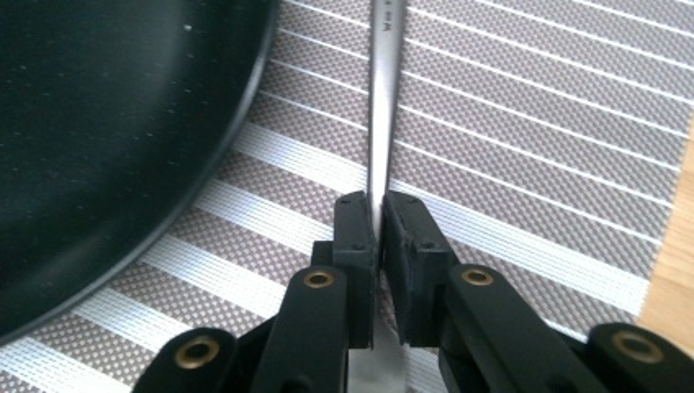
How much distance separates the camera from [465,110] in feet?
0.395

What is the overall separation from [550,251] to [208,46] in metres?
0.127

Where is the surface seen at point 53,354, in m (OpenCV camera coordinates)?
(-0.090, 0.049, 0.109)

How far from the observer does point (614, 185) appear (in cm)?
11.3

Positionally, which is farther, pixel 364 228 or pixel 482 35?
pixel 482 35

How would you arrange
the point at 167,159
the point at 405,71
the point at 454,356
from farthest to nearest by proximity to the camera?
1. the point at 405,71
2. the point at 167,159
3. the point at 454,356

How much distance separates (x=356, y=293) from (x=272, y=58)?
9.4cm

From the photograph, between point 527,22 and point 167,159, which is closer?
point 167,159

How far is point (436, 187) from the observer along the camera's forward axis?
115mm

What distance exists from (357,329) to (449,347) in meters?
0.019

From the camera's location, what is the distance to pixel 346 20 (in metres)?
0.130

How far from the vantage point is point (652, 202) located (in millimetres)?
111

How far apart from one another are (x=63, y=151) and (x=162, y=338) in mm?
68

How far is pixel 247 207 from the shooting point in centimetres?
11.6

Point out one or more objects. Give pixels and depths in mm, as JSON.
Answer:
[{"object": "utensil", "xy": [382, 105], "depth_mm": 102}]

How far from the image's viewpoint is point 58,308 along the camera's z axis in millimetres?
84

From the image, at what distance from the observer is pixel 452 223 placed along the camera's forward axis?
0.368 ft

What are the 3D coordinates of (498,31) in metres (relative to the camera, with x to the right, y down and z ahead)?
(0.054, -0.059, 0.127)
